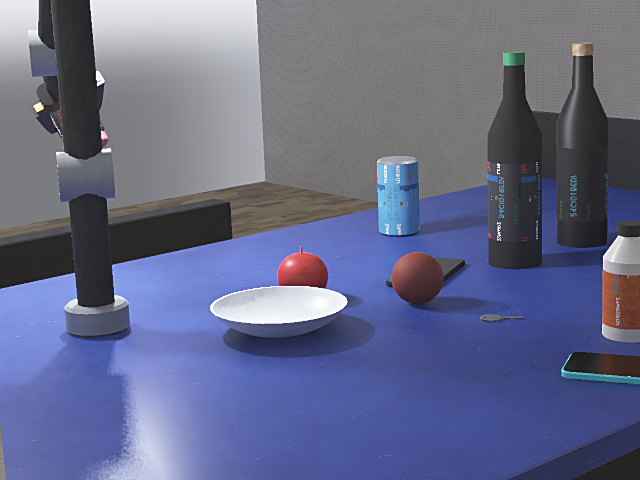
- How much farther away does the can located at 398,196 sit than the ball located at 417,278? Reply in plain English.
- 0.40m, approximately.
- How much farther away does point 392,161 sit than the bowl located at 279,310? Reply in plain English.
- 0.39m, approximately.
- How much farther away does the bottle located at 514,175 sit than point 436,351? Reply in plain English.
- 0.32m, approximately.
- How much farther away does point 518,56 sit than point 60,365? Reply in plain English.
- 0.30m, approximately.
